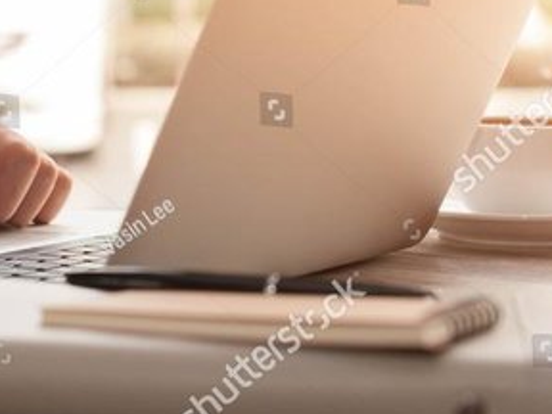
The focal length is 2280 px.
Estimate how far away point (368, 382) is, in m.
0.74
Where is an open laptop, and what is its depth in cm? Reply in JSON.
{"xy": [303, 64], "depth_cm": 91.1}
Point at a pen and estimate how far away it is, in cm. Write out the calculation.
Pixel: (227, 280)
Edges: (66, 276), (434, 296)
Size in the image = √((434 − 66)² + (296 − 276)²) = 369 px
Real size ≈ 13.2 cm
Depth = focal length × real size / size in the image = 2280 × 13.2 / 369 = 81.6 cm
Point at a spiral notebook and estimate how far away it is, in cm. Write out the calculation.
Pixel: (284, 317)
Edges: (43, 313), (495, 321)
Size in the image = √((495 − 43)² + (321 − 313)²) = 452 px
Real size ≈ 15.1 cm
Depth = focal length × real size / size in the image = 2280 × 15.1 / 452 = 76.2 cm
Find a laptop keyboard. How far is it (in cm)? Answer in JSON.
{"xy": [23, 261], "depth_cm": 104.3}
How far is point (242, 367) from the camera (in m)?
0.75
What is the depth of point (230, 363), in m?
0.75
